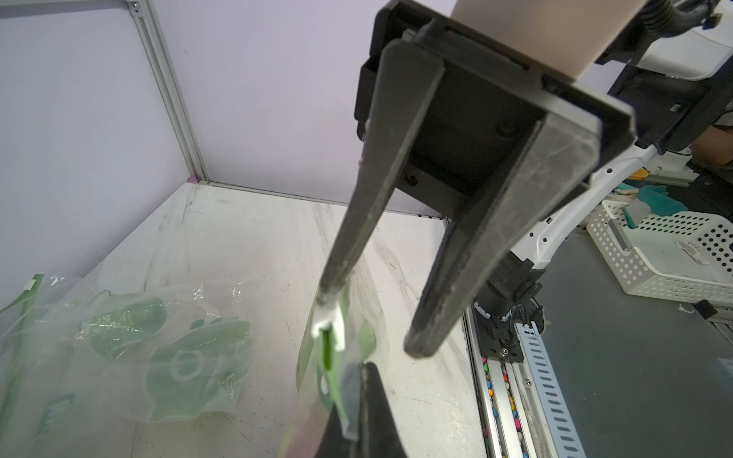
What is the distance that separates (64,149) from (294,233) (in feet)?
1.349

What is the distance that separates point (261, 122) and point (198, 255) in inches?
13.15

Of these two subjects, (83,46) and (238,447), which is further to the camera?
(83,46)

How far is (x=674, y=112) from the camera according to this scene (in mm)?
292

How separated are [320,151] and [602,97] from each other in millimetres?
654

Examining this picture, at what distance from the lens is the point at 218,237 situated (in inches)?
23.20

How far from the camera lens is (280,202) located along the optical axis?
27.55 inches

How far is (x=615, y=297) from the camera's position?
588 millimetres

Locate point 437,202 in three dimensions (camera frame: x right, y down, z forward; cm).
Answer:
(3.7, -1.3, 13.8)

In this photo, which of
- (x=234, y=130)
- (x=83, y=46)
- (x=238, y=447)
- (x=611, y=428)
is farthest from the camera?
(x=234, y=130)

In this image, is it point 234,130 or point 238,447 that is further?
point 234,130

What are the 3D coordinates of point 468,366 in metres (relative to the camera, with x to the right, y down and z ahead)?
(0.171, 0.216, 0.449)

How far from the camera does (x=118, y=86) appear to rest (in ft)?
1.701

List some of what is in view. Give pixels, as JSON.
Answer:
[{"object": "white slider", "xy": [333, 322]}, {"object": "empty clear bag", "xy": [126, 343]}]

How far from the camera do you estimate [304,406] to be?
13.3 centimetres

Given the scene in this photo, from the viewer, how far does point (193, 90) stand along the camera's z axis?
0.629 metres

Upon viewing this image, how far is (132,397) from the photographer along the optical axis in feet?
1.193

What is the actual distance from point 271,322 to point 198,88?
1.788 feet
